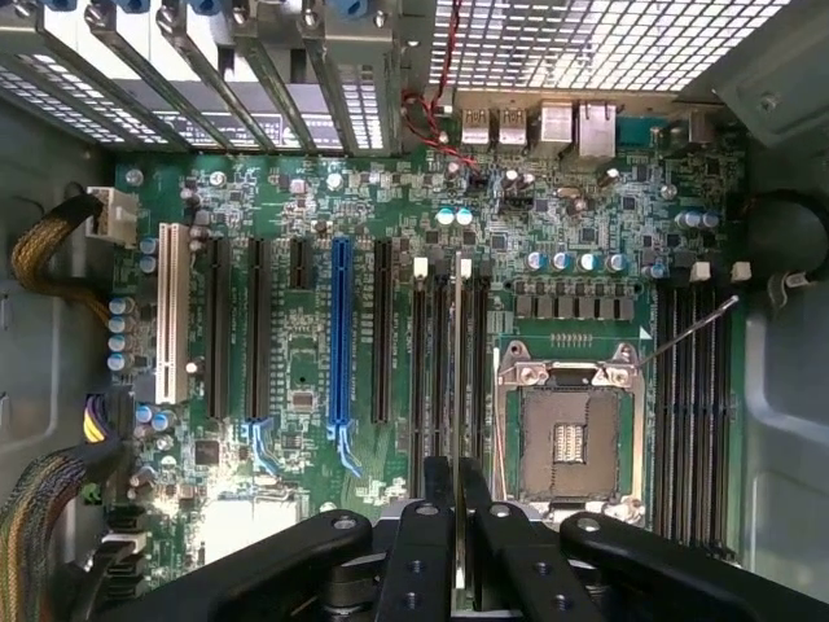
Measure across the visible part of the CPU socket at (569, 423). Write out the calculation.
True size ~ 7.2 cm
Opposite edges: (567, 503), (571, 360)
Size in pixels = sqrt((571 - 567)**2 + (503 - 360)**2) = 143 px
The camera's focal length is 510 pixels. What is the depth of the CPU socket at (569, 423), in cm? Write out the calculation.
Depth = focal length * true size / size in pixels = 510 * 7.2 / 143 = 25.7 cm
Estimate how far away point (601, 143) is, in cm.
23.0
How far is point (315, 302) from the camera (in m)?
0.257
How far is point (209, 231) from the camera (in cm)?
25.6
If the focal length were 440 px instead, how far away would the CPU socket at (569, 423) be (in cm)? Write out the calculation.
Depth = focal length * true size / size in pixels = 440 * 7.2 / 143 = 22.2 cm
